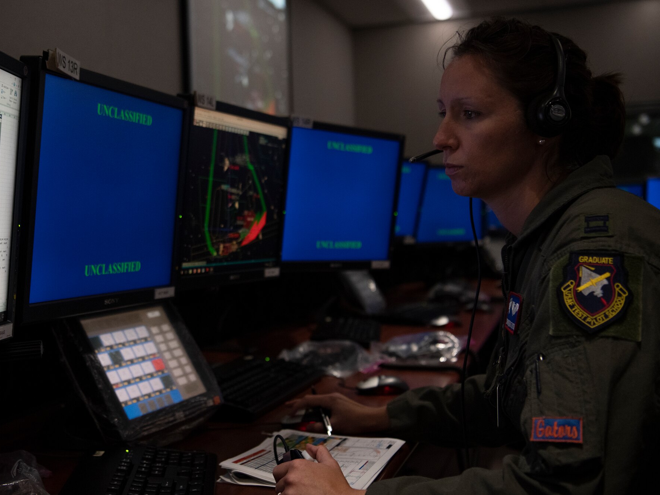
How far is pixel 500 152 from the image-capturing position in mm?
931

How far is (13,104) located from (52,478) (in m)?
0.57

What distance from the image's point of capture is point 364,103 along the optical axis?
539cm

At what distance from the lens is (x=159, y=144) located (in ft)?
3.75

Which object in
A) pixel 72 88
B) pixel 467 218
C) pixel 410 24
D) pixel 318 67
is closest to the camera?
pixel 72 88

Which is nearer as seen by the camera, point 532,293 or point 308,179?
point 532,293

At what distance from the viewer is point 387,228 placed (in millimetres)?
1912

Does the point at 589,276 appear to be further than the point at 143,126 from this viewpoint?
No

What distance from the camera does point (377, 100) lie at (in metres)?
5.36

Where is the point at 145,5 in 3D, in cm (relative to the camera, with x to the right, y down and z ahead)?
(-67, -88, 201)

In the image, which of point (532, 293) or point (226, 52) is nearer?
point (532, 293)

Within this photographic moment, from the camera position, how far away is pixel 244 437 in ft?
3.36

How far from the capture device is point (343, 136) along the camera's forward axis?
1.76 metres

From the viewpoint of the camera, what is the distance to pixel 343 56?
506 cm

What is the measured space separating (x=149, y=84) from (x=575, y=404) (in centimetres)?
187

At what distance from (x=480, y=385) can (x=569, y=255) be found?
1.63 feet

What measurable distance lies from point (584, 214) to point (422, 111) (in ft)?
15.4

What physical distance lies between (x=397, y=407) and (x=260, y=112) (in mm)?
820

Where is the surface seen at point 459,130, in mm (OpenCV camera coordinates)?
(224, -204, 963)

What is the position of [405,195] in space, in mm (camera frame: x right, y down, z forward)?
(361, -248, 2642)

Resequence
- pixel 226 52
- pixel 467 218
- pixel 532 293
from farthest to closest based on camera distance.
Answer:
1. pixel 467 218
2. pixel 226 52
3. pixel 532 293

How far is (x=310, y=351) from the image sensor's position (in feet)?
5.20

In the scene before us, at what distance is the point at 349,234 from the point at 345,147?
0.28m
